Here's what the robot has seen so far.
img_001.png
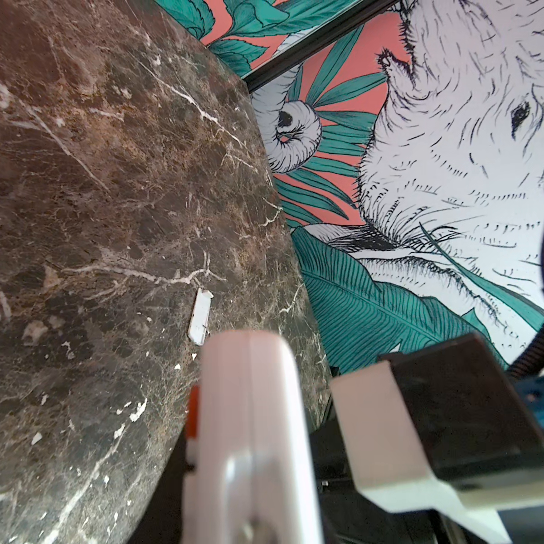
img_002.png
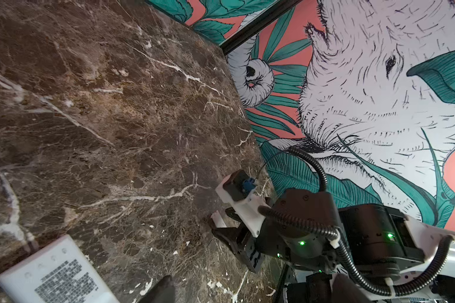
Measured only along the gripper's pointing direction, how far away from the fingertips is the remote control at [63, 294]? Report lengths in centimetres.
5.4 centimeters
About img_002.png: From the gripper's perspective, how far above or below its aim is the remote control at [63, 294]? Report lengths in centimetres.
down by 8.6 centimeters
